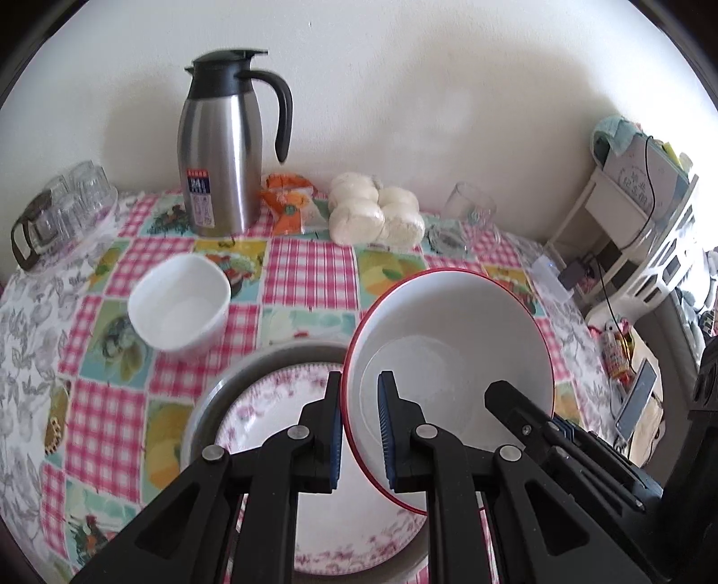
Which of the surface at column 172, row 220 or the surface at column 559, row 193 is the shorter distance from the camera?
the surface at column 172, row 220
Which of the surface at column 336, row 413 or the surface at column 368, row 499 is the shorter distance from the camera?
the surface at column 336, row 413
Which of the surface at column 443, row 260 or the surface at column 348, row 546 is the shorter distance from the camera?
the surface at column 348, row 546
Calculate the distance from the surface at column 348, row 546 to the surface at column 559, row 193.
81.7 centimetres
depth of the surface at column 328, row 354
24.9 centimetres
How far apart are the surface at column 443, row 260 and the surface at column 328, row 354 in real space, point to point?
29.9 centimetres
